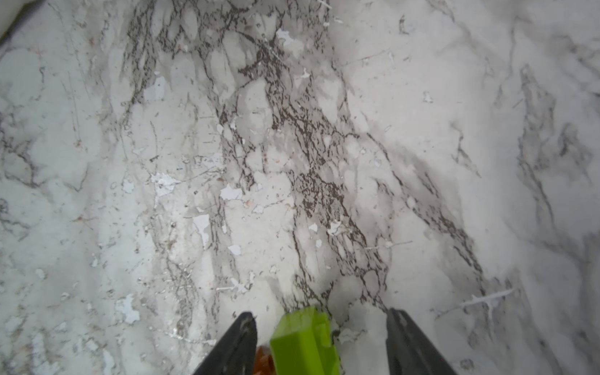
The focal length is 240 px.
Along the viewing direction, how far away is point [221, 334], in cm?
Roughly 13.8cm.
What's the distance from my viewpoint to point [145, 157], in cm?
Roughly 15.9cm.
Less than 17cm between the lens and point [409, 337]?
Yes.
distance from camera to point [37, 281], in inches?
Roughly 6.1in.
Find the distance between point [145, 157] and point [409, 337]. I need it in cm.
Roughly 16.8cm.
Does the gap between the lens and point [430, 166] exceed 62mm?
Yes.
